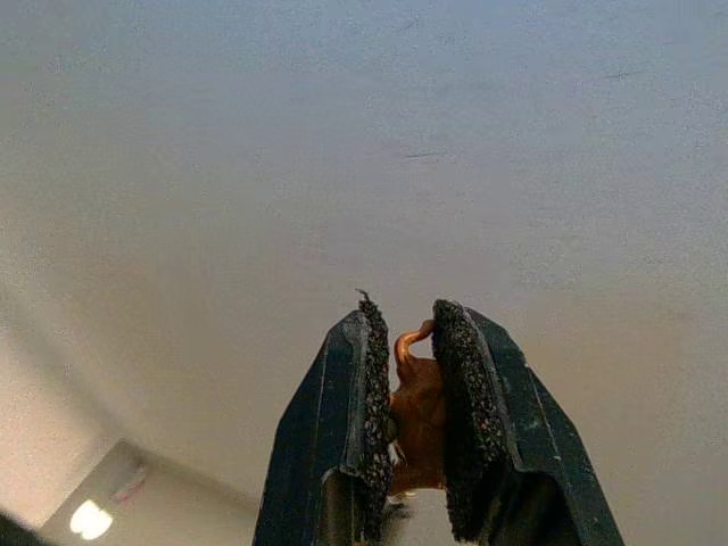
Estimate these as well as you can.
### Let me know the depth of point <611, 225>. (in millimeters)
225 millimeters.

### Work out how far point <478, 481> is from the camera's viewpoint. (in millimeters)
71 millimeters.

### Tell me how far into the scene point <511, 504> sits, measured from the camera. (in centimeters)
6.9 centimeters.

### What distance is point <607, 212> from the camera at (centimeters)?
22.2 centimeters.

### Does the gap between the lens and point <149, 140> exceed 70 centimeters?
No.

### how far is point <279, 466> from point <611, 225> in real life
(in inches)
8.3 inches.

